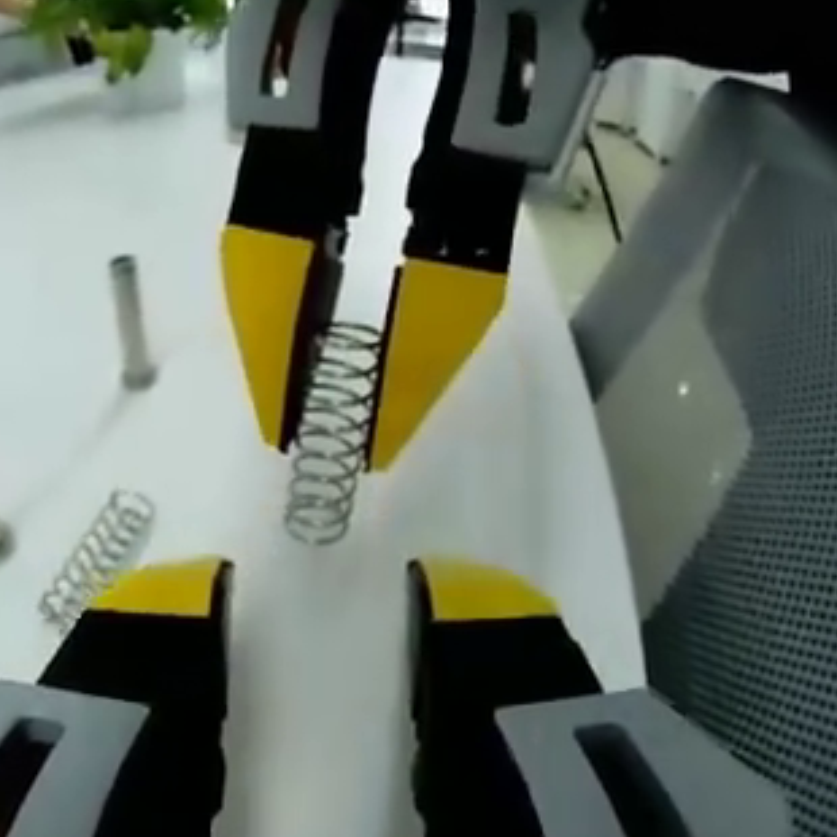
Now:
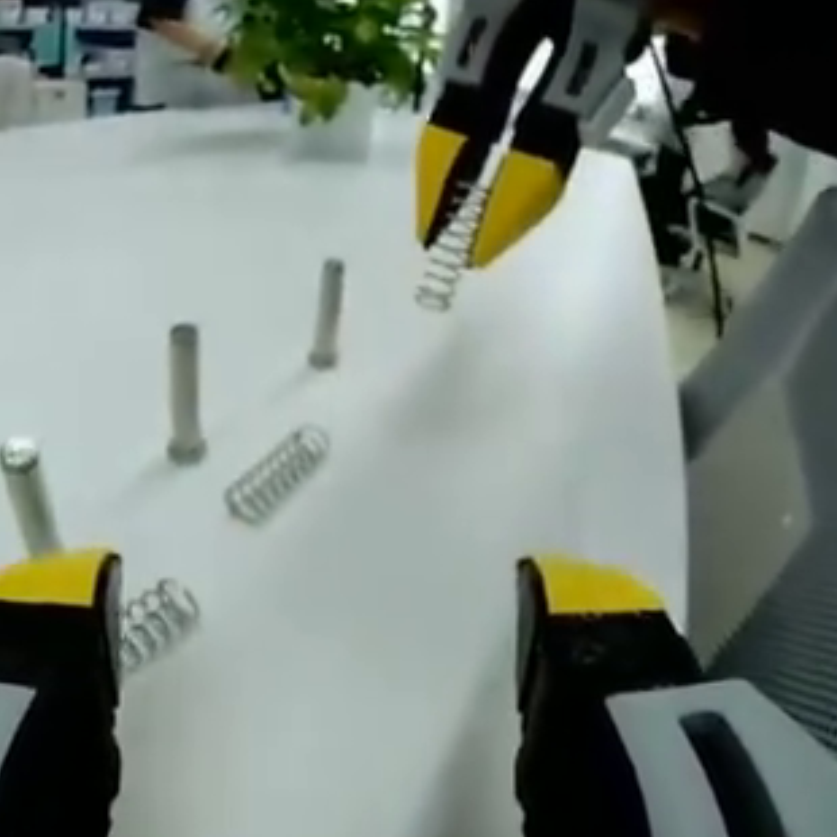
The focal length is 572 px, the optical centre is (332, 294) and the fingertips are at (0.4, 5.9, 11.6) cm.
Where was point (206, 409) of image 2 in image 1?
[10, 477]
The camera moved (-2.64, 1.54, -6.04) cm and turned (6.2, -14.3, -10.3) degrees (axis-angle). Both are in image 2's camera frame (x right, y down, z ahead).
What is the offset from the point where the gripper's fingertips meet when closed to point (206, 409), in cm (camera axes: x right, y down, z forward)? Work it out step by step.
Match in image 1: (10, 477)
Lens distortion: too large to triangulate
Estimated depth ≈ 26.0 cm
Right of the camera ≈ -5.9 cm
Down from the camera ≈ 5.4 cm
From the fingertips = (right, down, depth) - fingertips = (-5.9, 5.4, 26.0) - (0.4, 5.9, 11.6) = (-6.3, -0.5, 14.4) cm
Between the fingers? no
